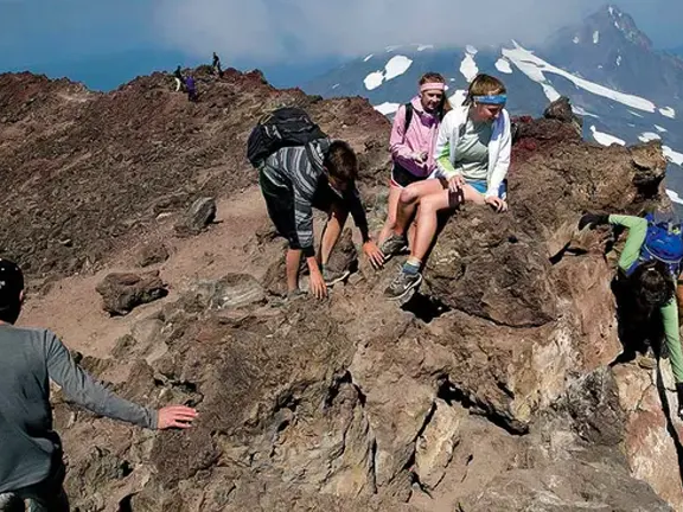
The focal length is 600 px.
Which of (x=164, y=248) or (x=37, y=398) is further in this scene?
(x=164, y=248)

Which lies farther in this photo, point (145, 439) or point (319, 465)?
point (145, 439)

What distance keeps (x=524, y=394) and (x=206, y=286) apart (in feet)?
24.0

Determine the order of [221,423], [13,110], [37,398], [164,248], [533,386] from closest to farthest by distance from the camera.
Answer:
1. [37,398]
2. [221,423]
3. [533,386]
4. [164,248]
5. [13,110]

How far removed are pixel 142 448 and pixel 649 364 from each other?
762 centimetres

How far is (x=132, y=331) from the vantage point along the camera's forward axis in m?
13.9

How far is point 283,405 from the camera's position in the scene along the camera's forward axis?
609 centimetres

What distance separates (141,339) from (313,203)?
23.1ft

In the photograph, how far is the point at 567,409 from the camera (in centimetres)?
742

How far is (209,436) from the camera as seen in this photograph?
5.98 m

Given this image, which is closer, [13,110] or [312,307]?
[312,307]

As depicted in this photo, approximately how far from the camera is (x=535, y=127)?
13.2 metres

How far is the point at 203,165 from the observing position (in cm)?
2666

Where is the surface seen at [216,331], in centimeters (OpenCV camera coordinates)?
(-157, 95, 763)

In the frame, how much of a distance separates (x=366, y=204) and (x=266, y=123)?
6962 mm

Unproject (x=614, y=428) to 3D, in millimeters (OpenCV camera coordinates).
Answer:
(3322, 2096, 7075)

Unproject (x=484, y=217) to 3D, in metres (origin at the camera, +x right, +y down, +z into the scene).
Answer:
(1.92, -0.52, 7.92)

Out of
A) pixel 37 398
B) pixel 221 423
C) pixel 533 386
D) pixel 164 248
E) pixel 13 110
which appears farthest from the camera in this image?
pixel 13 110

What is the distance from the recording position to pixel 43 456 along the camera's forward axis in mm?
4895

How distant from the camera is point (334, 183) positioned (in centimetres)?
757

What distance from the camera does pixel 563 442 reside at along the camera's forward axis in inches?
285

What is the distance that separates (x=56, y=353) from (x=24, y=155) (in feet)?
101

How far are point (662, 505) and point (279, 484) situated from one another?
3.74 metres
